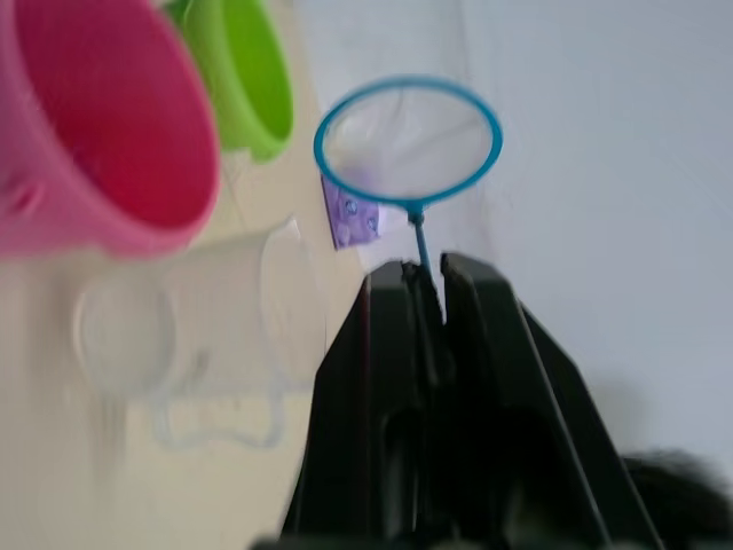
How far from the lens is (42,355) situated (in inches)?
8.39

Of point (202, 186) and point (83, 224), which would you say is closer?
point (83, 224)

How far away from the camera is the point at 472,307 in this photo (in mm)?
68

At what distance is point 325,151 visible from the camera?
0.529 ft

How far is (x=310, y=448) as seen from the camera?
61 mm

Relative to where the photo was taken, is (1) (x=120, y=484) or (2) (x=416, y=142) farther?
(1) (x=120, y=484)

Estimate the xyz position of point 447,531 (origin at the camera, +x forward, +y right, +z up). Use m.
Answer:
(0.068, 0.012, -0.040)

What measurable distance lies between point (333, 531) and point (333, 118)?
0.463 ft

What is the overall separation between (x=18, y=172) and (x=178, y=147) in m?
0.086

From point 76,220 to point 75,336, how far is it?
11.8cm

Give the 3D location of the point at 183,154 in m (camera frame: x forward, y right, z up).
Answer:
(0.207, -0.085, 0.055)

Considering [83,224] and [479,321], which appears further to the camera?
[83,224]

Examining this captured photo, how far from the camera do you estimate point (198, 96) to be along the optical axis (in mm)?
201

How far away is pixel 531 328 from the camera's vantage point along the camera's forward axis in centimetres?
6.8

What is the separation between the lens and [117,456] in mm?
242

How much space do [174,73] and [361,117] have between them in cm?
9.7

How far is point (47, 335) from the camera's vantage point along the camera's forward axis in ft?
0.707
